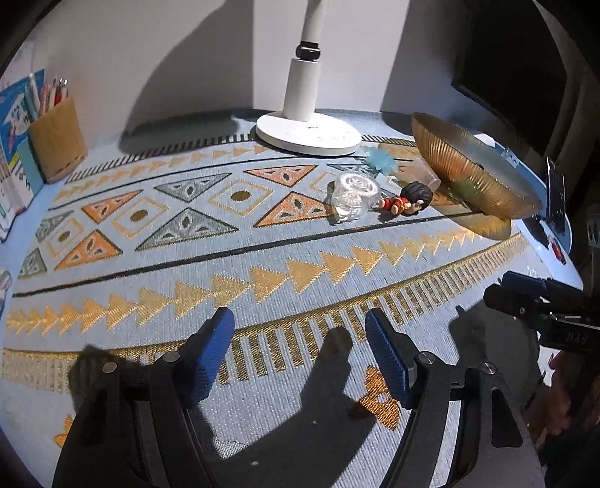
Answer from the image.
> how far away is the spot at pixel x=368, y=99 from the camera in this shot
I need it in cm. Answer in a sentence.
The spot at pixel x=368, y=99 sits 38.6 centimetres from the camera.
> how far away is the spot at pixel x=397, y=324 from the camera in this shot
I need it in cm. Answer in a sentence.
The spot at pixel x=397, y=324 sits 13.8 centimetres from the camera.
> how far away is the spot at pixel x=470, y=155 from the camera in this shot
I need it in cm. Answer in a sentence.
The spot at pixel x=470, y=155 sits 35.3 centimetres from the camera.
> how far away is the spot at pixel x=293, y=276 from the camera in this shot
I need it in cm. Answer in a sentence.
The spot at pixel x=293, y=276 sits 15.4 centimetres from the camera.
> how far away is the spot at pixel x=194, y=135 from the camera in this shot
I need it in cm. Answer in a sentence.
The spot at pixel x=194, y=135 sits 28.7 centimetres from the camera.
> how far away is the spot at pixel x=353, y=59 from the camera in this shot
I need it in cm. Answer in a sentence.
The spot at pixel x=353, y=59 sits 30.8 centimetres from the camera.
